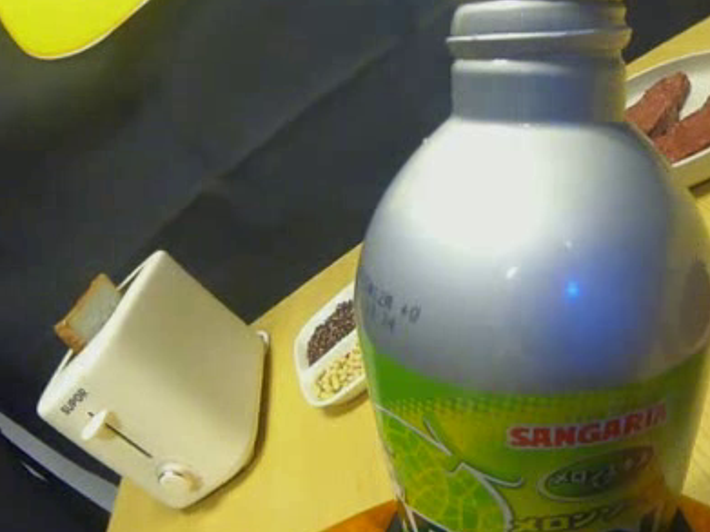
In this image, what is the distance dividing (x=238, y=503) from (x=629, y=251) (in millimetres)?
373

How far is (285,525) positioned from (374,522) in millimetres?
221

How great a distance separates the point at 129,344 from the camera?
374 mm

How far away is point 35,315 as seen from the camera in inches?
28.64

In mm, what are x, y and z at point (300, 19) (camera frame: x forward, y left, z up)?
(612, 78, 309)

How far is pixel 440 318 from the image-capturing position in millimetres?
78

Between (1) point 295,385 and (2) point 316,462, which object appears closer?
(2) point 316,462

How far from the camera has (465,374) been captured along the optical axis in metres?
0.078

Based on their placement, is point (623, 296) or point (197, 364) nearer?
point (623, 296)

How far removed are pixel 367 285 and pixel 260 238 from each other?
626 millimetres

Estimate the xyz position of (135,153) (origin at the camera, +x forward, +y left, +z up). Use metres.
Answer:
(0.658, 0.267, 0.146)

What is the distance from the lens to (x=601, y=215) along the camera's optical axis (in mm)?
72

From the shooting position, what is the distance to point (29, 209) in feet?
2.201

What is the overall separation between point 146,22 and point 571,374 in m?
0.685

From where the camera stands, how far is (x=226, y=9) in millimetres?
604

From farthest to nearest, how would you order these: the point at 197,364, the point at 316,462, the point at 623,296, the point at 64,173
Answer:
the point at 64,173
the point at 197,364
the point at 316,462
the point at 623,296

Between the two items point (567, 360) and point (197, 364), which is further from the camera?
point (197, 364)

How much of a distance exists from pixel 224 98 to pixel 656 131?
1.524 ft

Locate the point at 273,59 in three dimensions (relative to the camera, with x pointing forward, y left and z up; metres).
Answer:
(0.627, 0.104, 0.259)

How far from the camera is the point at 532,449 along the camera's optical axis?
0.079 metres

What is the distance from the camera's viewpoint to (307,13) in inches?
24.05

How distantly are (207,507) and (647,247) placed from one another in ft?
1.342

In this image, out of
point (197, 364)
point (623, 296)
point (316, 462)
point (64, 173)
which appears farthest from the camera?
point (64, 173)
